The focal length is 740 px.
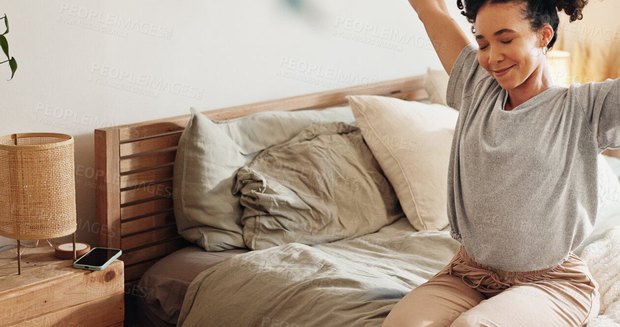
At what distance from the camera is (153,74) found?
230cm

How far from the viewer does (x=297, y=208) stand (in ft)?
7.17

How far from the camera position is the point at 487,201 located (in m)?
1.48

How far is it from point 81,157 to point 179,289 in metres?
0.49

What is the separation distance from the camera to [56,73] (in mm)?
2071

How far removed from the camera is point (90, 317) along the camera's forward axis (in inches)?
72.3

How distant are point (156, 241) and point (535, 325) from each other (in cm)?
123

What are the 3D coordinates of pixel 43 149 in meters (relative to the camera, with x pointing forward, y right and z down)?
(1.74, -0.61, -0.03)

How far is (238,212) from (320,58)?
2.70ft

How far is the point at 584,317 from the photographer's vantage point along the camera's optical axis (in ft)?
4.85

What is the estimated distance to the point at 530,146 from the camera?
1444mm

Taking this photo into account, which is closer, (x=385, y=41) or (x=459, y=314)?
(x=459, y=314)

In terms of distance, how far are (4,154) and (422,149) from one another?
4.08ft

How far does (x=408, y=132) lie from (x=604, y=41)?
80.3 inches

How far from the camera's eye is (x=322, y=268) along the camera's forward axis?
6.10 feet

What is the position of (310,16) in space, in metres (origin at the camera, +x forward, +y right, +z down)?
(2.71, 0.00, -0.54)

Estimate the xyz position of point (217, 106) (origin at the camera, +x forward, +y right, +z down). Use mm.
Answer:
(2488, -306, -189)

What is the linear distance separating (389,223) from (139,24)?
982mm

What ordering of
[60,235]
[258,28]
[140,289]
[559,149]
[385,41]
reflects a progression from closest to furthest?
[559,149]
[60,235]
[140,289]
[258,28]
[385,41]

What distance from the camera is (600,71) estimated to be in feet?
12.6

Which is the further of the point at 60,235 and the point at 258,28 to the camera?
the point at 258,28

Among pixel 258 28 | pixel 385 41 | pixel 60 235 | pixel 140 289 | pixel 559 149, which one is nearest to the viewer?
pixel 559 149

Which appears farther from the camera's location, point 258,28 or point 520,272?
point 258,28
